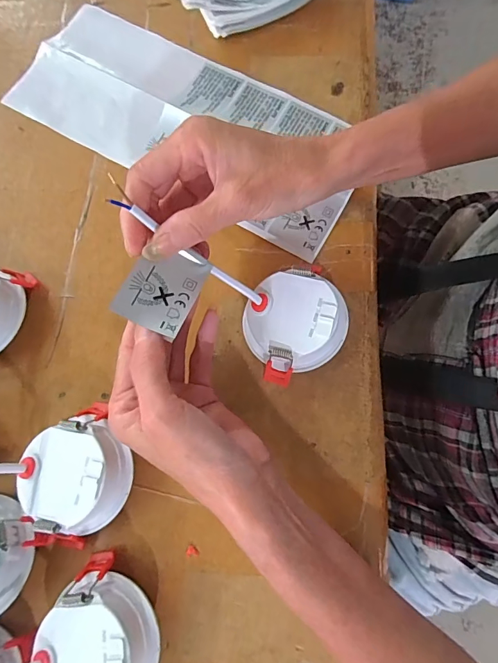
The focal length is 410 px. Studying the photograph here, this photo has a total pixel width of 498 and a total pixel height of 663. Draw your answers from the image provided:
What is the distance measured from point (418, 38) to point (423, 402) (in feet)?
5.048

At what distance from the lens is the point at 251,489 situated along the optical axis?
0.208m

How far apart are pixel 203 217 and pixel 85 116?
0.649 feet

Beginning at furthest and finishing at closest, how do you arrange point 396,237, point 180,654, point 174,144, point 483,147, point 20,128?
point 396,237, point 20,128, point 483,147, point 180,654, point 174,144

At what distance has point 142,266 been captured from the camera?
237 mm

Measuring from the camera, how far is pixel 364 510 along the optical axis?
0.874ft

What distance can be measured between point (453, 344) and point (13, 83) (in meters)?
0.432

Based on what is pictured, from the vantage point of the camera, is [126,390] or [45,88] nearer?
[126,390]

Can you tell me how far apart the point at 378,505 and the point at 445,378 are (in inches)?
4.61

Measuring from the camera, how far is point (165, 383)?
0.210 meters

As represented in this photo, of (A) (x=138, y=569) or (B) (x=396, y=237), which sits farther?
(B) (x=396, y=237)

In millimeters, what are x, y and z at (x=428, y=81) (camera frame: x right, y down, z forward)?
(581, -810, 1328)

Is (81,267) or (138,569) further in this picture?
(81,267)

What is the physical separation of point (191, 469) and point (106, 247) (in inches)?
7.40

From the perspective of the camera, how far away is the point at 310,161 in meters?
0.235

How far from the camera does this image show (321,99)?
0.347 meters

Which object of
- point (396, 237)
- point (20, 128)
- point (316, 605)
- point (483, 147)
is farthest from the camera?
point (396, 237)

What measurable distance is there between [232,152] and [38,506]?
234mm

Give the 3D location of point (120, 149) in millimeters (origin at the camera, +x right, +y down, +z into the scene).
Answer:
(-105, -149, 336)

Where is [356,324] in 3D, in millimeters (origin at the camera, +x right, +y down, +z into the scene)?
(78, -5, 297)

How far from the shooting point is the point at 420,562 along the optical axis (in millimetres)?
380

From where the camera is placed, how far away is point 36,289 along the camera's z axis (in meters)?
0.306

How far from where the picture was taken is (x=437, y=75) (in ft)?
4.357
